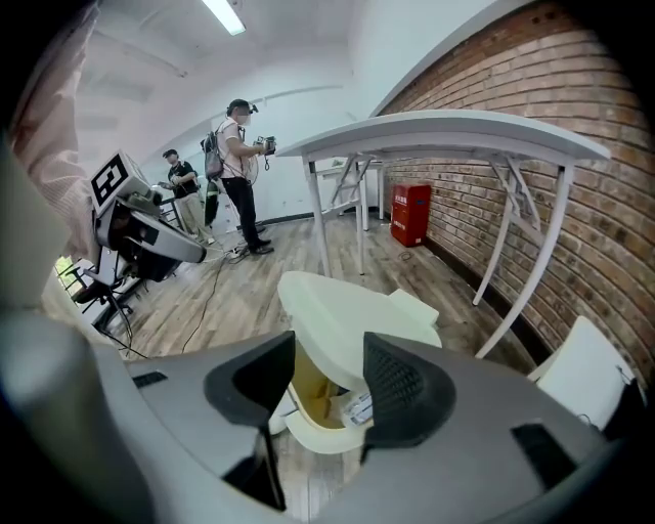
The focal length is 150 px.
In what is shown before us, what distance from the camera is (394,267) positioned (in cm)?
107.6

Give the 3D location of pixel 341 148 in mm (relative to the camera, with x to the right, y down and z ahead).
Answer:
(35, -319, 393)

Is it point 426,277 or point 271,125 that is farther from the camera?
point 271,125

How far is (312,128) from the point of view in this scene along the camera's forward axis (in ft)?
6.521

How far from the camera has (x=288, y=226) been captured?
240.0 cm

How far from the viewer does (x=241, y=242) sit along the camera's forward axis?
6.914 ft

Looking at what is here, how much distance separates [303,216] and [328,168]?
3.001ft

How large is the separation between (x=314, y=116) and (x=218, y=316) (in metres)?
2.855

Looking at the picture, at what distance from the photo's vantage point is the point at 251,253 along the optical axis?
1663mm

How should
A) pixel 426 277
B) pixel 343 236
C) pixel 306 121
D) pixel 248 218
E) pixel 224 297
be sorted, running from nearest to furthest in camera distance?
pixel 426 277 → pixel 224 297 → pixel 248 218 → pixel 343 236 → pixel 306 121

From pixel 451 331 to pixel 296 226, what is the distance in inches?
87.07

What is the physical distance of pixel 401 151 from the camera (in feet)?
1.840

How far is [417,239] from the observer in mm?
1266

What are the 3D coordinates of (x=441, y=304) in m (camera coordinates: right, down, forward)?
(0.612, 0.255, 0.708)

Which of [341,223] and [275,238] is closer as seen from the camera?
[275,238]

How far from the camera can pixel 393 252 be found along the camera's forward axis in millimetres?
1266

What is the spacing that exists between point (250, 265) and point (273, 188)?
64.13 inches

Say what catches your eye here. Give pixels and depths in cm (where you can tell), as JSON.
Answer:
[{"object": "lid", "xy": [343, 312]}, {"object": "red box", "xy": [411, 214], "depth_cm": 116.4}]
